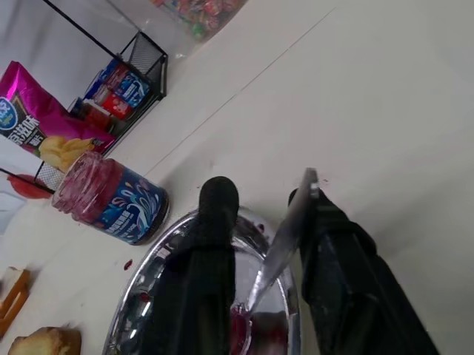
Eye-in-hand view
From the image, the width of the jam jar @ (106, 196) is estimated at 57 millimetres.
The estimated length of the jam jar @ (106, 196) is 91 millimetres.
Between the round steel dish @ (254, 234) and the bread slice @ (47, 340), the more distant from the lens is the bread slice.
The distance from the camera to the jam jar @ (106, 196) is 235 millimetres.
